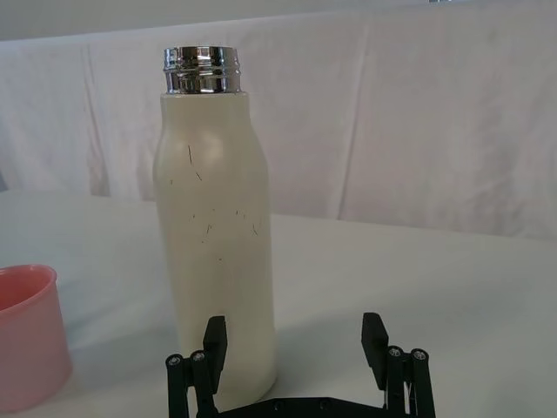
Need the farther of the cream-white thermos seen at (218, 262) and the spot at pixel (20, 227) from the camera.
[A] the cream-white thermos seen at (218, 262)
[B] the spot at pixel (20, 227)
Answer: B
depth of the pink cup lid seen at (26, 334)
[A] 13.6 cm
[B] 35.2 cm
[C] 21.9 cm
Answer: C
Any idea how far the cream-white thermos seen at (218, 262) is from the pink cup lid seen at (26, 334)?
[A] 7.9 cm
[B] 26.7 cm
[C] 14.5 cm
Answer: C
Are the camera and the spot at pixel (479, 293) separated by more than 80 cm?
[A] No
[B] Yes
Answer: A
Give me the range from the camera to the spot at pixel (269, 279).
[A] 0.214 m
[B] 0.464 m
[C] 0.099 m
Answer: A
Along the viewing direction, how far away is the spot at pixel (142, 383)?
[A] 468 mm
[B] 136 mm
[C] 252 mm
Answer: C
